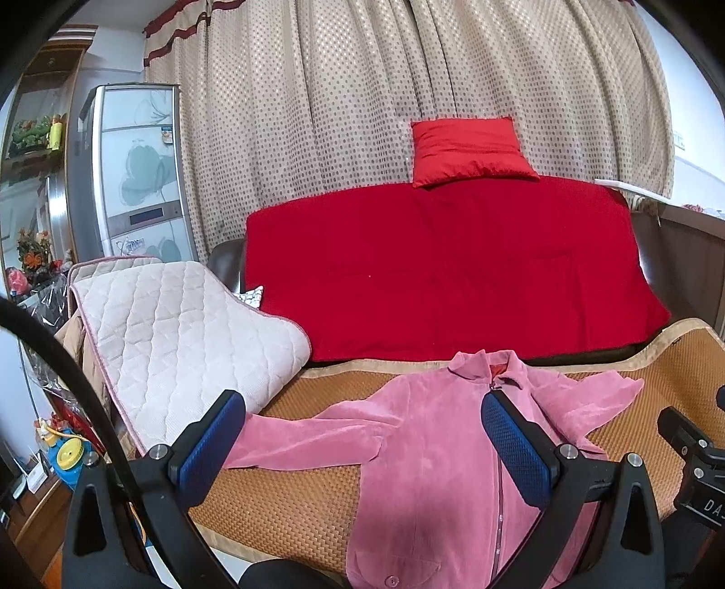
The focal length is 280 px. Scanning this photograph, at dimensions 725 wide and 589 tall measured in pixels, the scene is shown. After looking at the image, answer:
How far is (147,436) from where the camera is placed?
37.4 cm

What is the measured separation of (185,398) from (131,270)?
0.491 metres

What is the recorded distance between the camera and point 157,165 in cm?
92.8

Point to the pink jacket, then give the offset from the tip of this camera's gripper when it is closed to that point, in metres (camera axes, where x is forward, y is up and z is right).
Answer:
[435, 458], offset (0.278, -0.211, 0.123)

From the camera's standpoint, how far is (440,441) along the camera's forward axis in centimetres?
44.1

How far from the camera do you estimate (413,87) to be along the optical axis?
2.810ft

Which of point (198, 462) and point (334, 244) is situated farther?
point (334, 244)

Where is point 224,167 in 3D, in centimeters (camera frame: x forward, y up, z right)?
(107.3, 67.5, -65.0)

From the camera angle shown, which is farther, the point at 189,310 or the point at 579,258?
the point at 189,310

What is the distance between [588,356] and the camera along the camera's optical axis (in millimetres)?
556

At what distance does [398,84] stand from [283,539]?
1386 millimetres

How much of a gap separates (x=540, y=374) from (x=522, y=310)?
0.192m

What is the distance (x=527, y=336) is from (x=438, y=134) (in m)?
0.765

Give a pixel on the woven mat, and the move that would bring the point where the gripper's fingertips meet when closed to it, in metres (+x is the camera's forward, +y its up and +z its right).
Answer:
(290, 494), offset (0.244, -0.266, -0.117)

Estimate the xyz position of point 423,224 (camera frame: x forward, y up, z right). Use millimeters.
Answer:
(783, 255, 181)

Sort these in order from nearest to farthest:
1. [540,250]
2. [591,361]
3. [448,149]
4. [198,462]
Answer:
[198,462], [591,361], [540,250], [448,149]

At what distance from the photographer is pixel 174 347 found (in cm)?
61.7

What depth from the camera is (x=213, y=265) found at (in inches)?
45.81

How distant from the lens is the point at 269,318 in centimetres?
78.4
